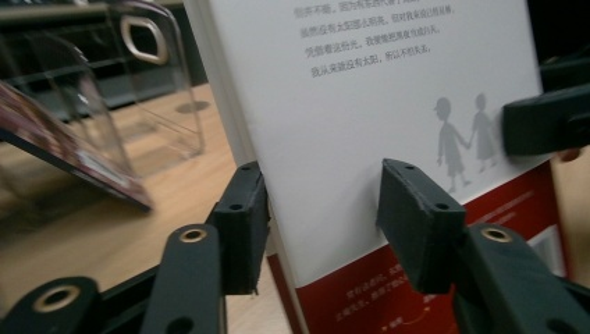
- Assess if the spot at (x=113, y=219) is at a larger distance from the camera than the spot at (x=464, y=284).
[1] Yes
[2] No
- 1
- Compared with the spot at (x=489, y=128), is the spot at (x=391, y=209) closer to the camera?
[1] No
[2] Yes
- 2
- Let me know the depth of the spot at (x=52, y=273).
[1] 33.9 centimetres
[2] 20.4 centimetres
- 2
- Estimate the camera's range to the spot at (x=272, y=187).
[1] 14.8 centimetres
[2] 4.8 centimetres
[3] 8.4 centimetres
- 3
- Estimate depth: the spot at (x=322, y=13).
[1] 9.1 centimetres
[2] 6.0 centimetres
- 1
